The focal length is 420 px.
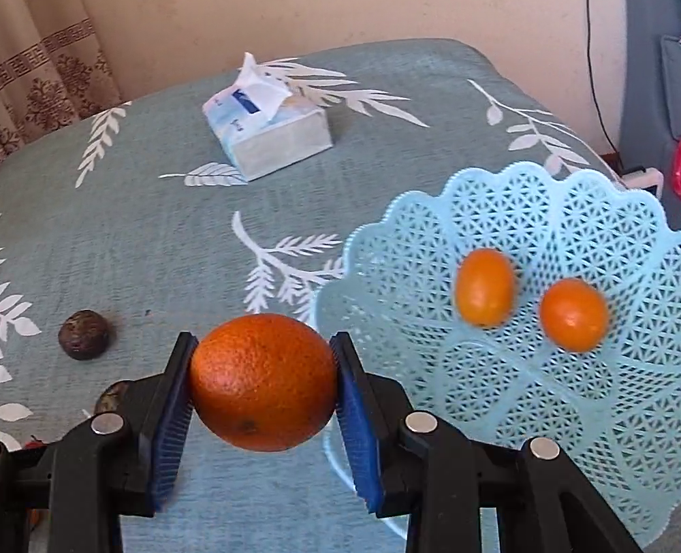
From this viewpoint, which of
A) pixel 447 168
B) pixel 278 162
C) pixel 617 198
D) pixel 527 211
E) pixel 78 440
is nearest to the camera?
pixel 78 440

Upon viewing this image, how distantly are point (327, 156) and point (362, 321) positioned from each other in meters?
0.20

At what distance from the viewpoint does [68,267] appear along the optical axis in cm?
31.9

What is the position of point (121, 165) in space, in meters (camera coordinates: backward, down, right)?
(-0.429, -0.129, -0.253)

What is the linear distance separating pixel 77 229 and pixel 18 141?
44.6 centimetres

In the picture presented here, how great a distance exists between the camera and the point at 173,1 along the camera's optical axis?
2.886 feet

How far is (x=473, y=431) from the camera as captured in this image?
0.19 m

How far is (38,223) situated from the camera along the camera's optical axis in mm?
380

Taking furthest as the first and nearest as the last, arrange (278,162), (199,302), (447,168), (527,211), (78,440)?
(278,162), (447,168), (199,302), (527,211), (78,440)

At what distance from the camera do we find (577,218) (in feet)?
0.73

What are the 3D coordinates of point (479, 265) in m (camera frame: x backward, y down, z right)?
(-0.213, -0.005, 0.073)

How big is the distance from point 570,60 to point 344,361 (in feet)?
4.75

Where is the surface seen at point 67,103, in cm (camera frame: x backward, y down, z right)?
(-69.3, -36.5, -56.8)

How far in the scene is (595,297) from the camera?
185 mm

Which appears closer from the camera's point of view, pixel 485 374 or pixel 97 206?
pixel 485 374

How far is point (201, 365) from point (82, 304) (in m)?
0.25

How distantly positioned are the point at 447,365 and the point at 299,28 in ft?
3.48

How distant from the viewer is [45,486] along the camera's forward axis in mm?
57

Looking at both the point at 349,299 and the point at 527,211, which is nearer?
the point at 349,299

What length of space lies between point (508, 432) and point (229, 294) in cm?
19.5

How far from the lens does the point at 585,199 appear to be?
21.9 cm

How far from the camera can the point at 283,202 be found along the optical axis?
1.088ft

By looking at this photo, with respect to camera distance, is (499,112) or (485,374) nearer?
(485,374)
